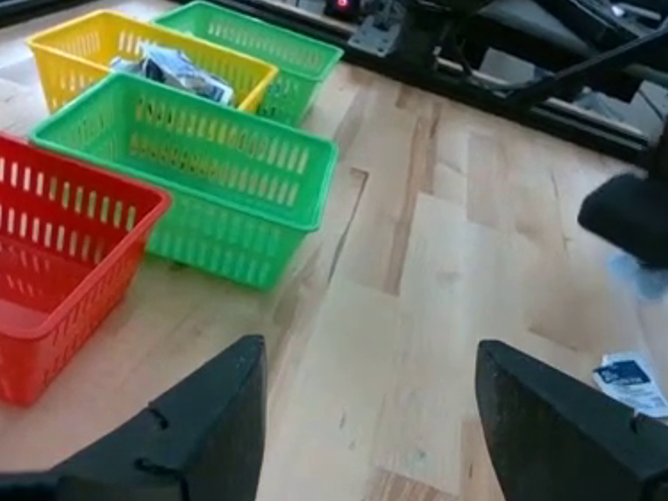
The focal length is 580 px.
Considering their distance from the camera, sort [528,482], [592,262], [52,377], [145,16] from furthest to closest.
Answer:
[145,16] > [592,262] > [52,377] > [528,482]

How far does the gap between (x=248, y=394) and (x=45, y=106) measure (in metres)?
0.430

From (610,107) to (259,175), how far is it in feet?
2.135

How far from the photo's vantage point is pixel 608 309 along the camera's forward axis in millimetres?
423

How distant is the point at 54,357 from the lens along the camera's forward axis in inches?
9.16

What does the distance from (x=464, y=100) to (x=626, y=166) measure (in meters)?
0.204

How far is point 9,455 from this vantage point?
8.48 inches

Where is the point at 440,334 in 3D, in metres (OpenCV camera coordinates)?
(0.064, 0.050, 0.345)

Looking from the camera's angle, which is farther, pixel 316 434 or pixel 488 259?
pixel 488 259

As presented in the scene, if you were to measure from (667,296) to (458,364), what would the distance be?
24.0 centimetres

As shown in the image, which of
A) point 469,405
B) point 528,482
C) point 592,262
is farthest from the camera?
point 592,262

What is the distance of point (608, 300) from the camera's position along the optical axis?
17.02 inches

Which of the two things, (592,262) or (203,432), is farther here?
(592,262)

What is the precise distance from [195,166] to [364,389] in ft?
0.645

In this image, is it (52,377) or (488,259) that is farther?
(488,259)

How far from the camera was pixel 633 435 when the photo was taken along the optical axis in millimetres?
69

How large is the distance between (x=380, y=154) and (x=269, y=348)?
0.275m

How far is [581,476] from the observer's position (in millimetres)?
71

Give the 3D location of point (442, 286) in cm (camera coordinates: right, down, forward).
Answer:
(7.2, 2.4, 38.6)

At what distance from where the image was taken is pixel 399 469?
25.9cm

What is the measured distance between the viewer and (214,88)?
436mm

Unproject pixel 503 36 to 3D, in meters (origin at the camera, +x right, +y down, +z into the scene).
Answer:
(0.280, -0.353, 0.962)

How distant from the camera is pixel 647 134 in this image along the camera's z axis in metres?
0.732
